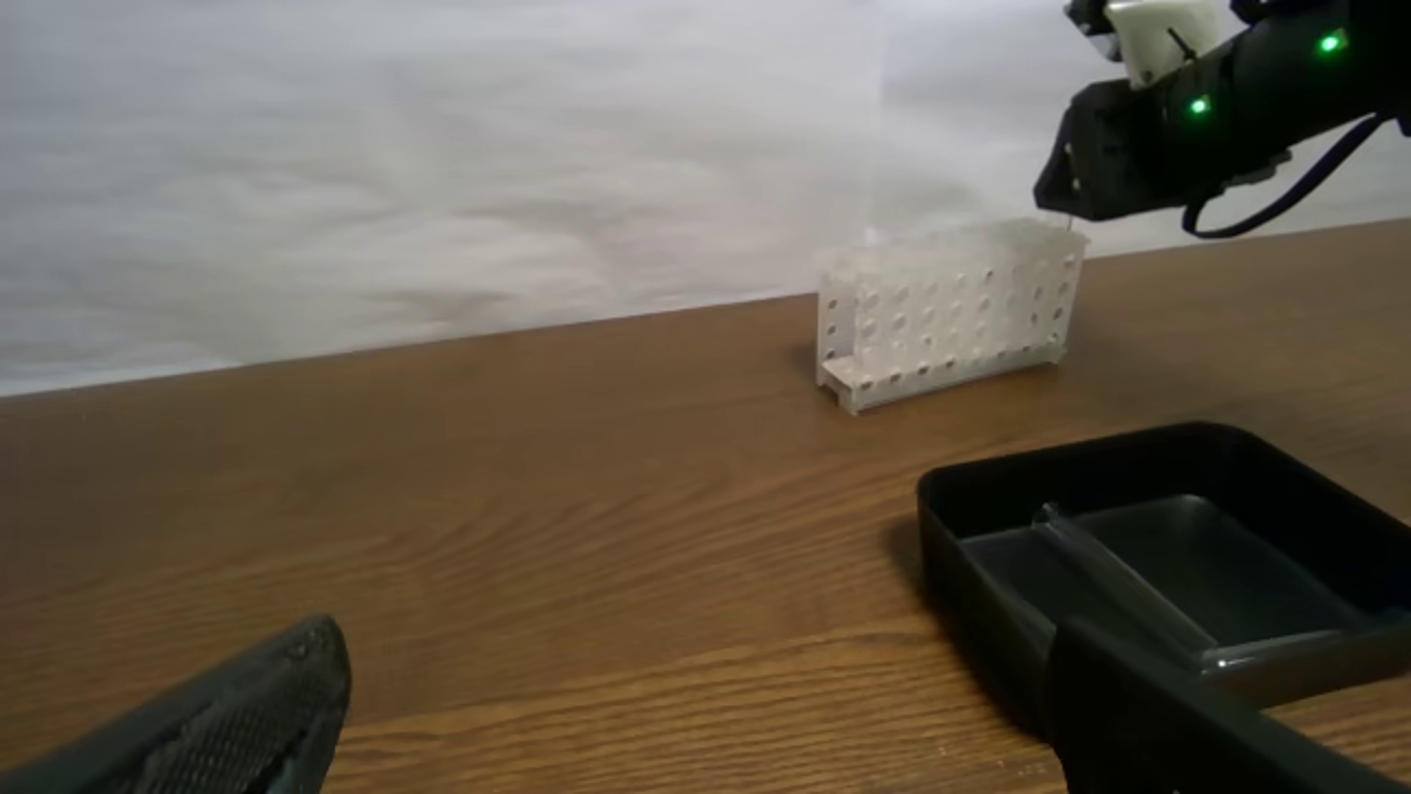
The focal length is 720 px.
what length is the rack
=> ~181 mm.
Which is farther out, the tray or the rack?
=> The rack.
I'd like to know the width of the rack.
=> ~107 mm.
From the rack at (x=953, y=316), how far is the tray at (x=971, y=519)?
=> ~170 mm.
